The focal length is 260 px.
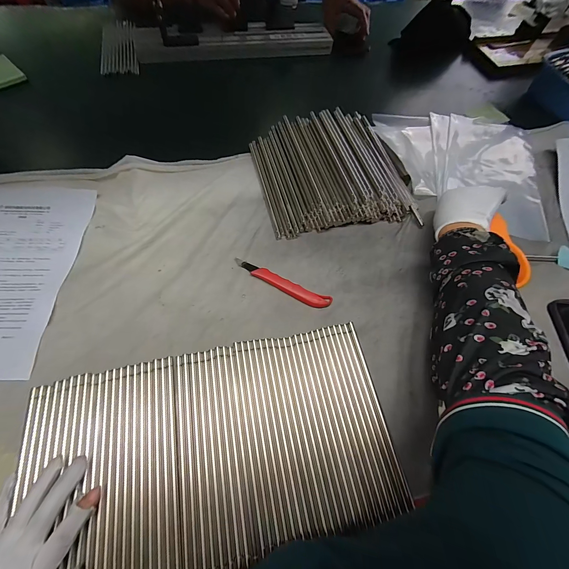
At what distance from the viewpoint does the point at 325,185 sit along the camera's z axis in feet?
1.472

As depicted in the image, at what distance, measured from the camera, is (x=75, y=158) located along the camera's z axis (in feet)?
1.896

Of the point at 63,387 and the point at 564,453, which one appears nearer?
the point at 564,453

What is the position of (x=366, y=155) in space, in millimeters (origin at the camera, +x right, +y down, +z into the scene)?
(152, -240, 485)

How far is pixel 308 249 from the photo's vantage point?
1.400 ft

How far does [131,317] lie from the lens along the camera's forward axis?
352 millimetres

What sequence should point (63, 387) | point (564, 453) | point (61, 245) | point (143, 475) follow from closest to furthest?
point (564, 453)
point (143, 475)
point (63, 387)
point (61, 245)

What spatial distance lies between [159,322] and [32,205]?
30.7 centimetres

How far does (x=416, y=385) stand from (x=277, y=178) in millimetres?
396

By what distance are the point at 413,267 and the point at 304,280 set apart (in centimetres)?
17.6

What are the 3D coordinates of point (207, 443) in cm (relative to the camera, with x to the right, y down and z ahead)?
(-8.7, 17.9, 29.4)

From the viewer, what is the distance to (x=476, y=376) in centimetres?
22.0

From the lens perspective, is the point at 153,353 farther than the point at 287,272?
No

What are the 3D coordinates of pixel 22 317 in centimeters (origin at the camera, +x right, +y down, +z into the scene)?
(-33.9, 4.3, 33.8)

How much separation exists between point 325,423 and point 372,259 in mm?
252

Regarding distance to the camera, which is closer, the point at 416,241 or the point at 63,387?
the point at 63,387

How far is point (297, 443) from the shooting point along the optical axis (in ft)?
0.980

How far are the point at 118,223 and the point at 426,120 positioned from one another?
26.54 inches

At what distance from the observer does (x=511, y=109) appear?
2.307ft

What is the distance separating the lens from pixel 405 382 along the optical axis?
0.342m

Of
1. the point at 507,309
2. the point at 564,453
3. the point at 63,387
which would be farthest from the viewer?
the point at 63,387

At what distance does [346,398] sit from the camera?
0.325 meters

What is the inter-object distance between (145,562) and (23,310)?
0.326m
